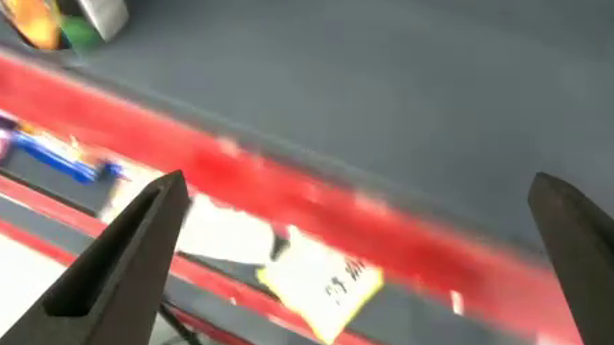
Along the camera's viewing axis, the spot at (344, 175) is 22 cm out.
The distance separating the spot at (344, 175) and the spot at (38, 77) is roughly 18 cm.
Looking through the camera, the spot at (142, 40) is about 27 cm away.
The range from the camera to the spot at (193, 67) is 25 cm.
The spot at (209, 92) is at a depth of 24 cm.
